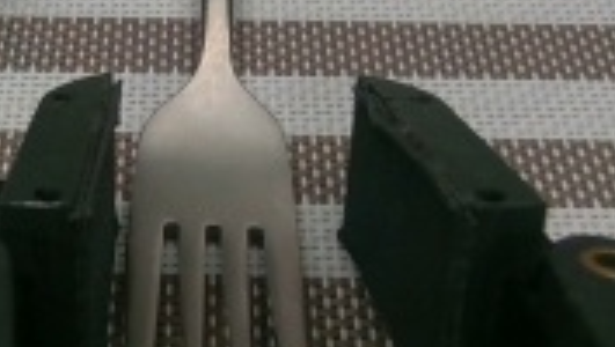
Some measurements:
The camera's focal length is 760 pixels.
Need depth of the steel fork located at (210, 178) from the camera.
0.096m
Need depth of point (165, 317) from the camera.
0.093m
Need depth of point (74, 189) from the camera.
0.067m
Need depth of point (64, 26) from the camera.
0.122m
